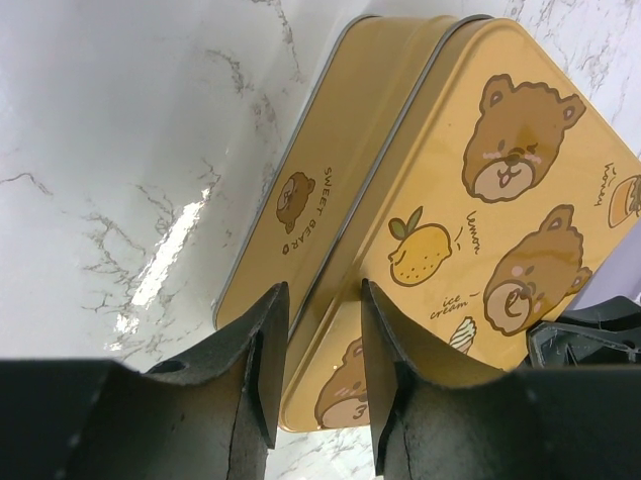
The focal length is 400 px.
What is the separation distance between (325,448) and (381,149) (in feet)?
0.898

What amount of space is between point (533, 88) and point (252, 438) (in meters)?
0.152

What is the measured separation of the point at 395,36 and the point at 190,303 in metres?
0.151

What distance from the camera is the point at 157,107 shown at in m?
0.151

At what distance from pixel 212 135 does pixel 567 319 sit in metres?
0.259

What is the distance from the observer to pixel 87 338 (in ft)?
0.579

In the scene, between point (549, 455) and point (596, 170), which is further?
point (596, 170)

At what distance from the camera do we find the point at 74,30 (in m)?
0.129

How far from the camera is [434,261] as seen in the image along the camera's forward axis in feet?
0.548

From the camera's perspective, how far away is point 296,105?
18.1cm

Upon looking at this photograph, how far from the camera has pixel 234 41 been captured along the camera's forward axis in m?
0.155

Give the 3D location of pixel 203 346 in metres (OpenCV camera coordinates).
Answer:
(-0.026, 0.023, 0.088)

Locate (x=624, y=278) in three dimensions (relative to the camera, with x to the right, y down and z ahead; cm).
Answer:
(43.1, 5.5, 54.9)

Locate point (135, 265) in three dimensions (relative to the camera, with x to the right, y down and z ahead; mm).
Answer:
(-81, 11, 174)

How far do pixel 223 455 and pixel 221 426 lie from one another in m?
0.014

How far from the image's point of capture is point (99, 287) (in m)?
0.170

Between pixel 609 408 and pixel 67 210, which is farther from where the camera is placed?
pixel 67 210

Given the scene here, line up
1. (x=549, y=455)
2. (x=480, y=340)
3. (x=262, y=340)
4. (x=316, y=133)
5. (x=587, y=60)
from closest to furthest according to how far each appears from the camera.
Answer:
(x=549, y=455) < (x=262, y=340) < (x=316, y=133) < (x=480, y=340) < (x=587, y=60)

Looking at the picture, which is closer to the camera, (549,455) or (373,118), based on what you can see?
(549,455)

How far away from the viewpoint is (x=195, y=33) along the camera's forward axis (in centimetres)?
14.7

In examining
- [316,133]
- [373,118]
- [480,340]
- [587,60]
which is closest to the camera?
[373,118]

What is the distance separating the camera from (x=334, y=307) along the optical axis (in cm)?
15.0

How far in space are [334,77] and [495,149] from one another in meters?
0.075
